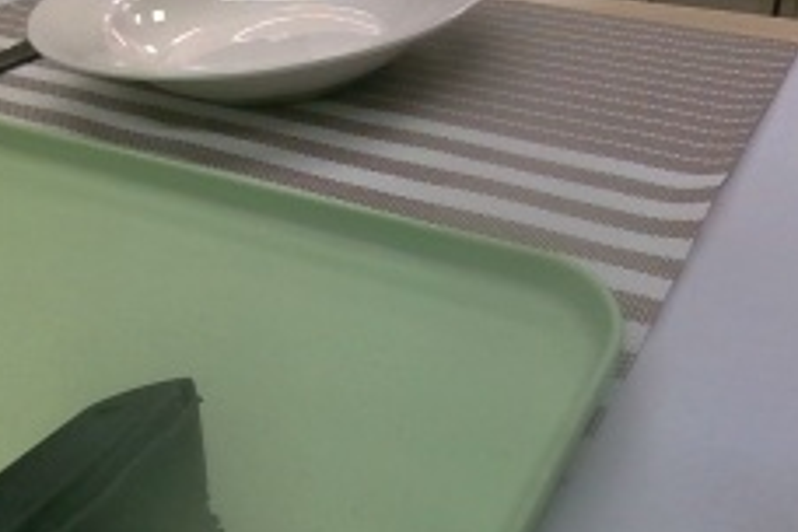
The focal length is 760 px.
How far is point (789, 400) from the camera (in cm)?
19.7
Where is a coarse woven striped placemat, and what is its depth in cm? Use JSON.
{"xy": [547, 134], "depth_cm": 30.1}
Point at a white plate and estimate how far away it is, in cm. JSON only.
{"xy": [232, 19], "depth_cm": 39.9}
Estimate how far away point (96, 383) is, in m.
0.20
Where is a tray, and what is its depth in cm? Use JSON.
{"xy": [12, 271], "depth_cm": 24.2}
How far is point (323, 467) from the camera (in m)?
0.18
